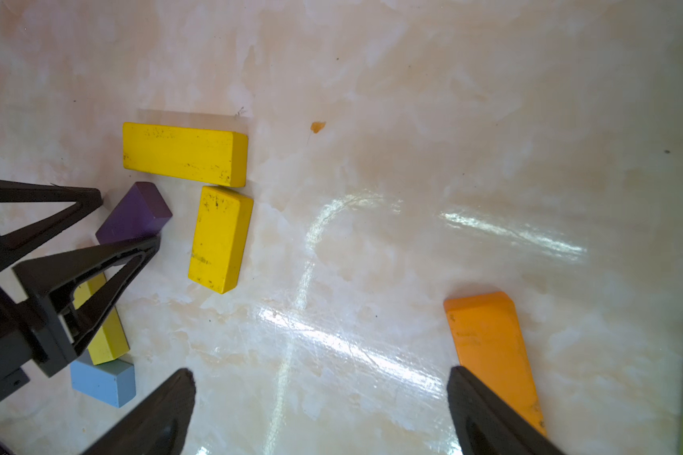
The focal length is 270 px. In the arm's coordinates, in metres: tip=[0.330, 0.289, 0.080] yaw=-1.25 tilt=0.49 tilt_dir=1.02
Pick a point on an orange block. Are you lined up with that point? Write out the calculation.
Orange block: at (489, 344)
Where the gripper would land: (355, 314)
Error right in the picture ≈ 0.065 m
Error up in the picture ≈ 0.000 m
Picture right, in the arm's axes = (cos(yaw), sin(yaw)) = (cos(-1.25), sin(-1.25)) = (0.315, -0.949)
Picture up, in the arm's axes = (-sin(yaw), cos(yaw)) = (0.949, 0.315)
Move = error right * picture right + error up * picture up = 0.065 * (0.315, -0.949) + 0.000 * (0.949, 0.315) = (0.020, -0.062) m
New position = tip + move = (0.330, 0.289) + (0.020, -0.062) = (0.350, 0.227) m
Length of the move = sqrt(0.020^2 + (-0.062)^2) = 0.065 m
Lined up (within 0.02 m)? 0.065 >= 0.02, so no
